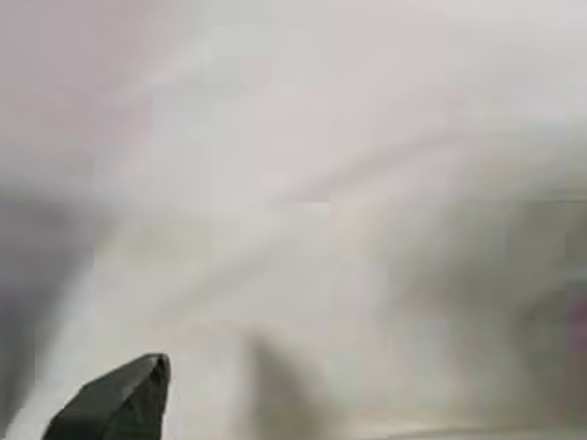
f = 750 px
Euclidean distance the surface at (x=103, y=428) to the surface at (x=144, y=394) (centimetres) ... 2
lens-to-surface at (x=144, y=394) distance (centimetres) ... 10
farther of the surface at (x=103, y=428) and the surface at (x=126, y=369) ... surface at (x=126, y=369)
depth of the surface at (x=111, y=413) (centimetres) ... 8
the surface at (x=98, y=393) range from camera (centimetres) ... 10
